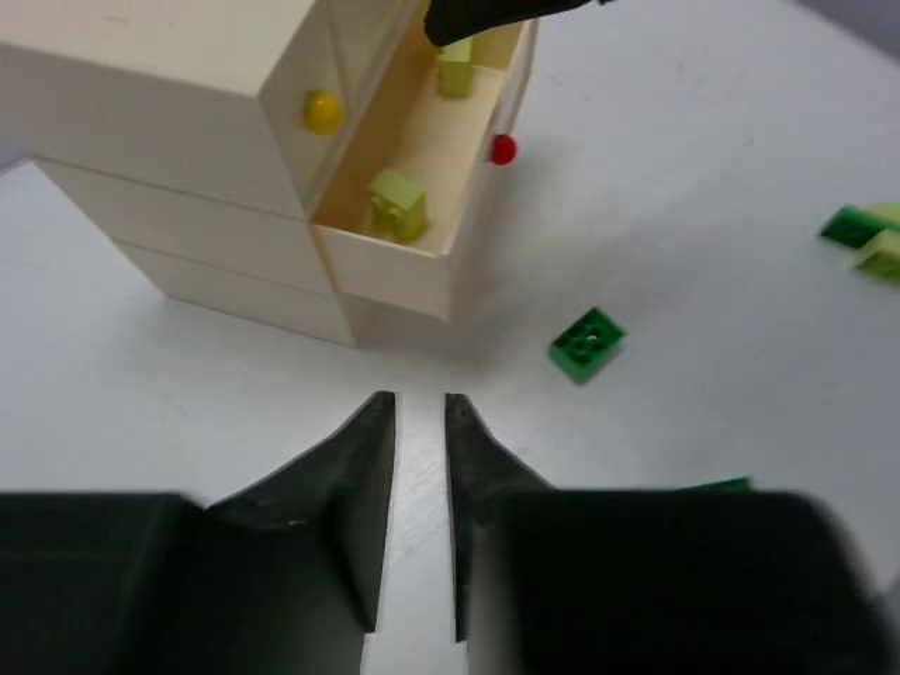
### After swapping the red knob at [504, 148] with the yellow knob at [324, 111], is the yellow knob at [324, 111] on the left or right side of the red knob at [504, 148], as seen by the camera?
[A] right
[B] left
[A] right

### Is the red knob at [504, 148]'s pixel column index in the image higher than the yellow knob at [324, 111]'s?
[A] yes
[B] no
[A] yes

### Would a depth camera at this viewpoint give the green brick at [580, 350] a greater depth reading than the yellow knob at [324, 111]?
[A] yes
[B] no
[A] yes

